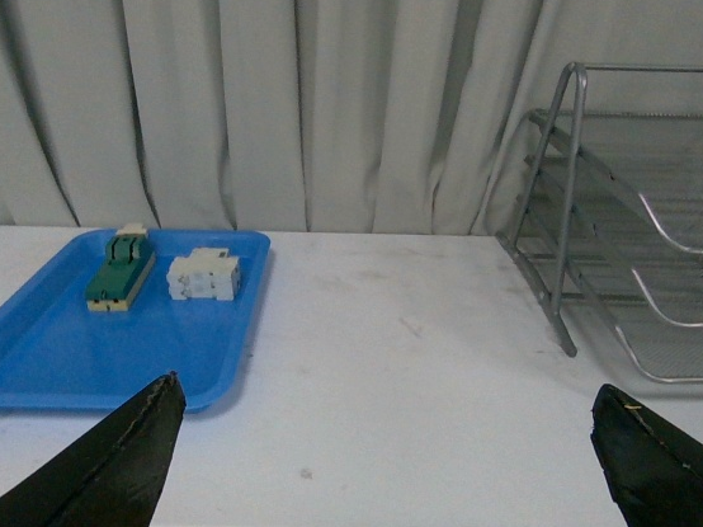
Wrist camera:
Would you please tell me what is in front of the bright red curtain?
The curtain is actually a pale grey or off-white, not red, and in front of it are a tray with small components and a metal rack on a white surface.
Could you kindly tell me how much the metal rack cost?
I can't tell from the photo.
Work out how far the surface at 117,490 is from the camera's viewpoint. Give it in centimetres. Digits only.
7.4
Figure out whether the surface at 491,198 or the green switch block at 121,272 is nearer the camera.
green switch block at 121,272
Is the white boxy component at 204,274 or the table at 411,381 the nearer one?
table
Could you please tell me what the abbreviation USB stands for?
Universal Serial Bus.
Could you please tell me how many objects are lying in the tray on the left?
There are two objects in the tray.
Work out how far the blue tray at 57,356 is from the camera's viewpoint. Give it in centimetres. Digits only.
49.8
